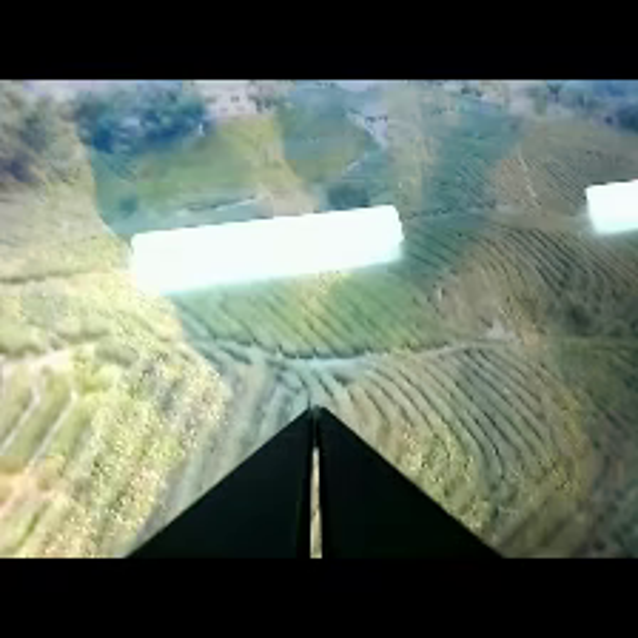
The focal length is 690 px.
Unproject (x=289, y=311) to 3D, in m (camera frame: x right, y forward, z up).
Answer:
(-0.006, 0.529, 0.014)

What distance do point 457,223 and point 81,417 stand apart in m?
0.356

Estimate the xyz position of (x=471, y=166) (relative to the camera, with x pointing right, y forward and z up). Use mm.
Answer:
(160, 628, 150)

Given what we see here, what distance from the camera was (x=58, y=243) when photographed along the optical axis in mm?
503

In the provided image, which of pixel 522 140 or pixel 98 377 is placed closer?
pixel 98 377

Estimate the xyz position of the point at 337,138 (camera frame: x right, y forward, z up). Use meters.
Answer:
(0.036, 0.601, 0.169)

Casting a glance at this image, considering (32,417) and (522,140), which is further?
(522,140)

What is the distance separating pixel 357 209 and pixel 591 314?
22.9 cm

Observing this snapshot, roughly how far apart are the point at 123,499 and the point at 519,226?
0.420m

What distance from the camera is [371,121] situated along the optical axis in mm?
616

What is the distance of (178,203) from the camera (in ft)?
1.779

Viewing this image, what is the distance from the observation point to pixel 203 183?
21.78 inches

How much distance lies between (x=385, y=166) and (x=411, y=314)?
0.142m

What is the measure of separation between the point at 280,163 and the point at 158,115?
10.8 cm

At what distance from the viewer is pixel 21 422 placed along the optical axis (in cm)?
43.9

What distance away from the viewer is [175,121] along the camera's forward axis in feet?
1.852

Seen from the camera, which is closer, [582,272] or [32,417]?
[32,417]

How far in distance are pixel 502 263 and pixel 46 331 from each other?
0.381 metres

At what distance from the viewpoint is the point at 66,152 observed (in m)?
0.529

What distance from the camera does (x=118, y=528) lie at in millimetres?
406

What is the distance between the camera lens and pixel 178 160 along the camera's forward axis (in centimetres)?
55.3
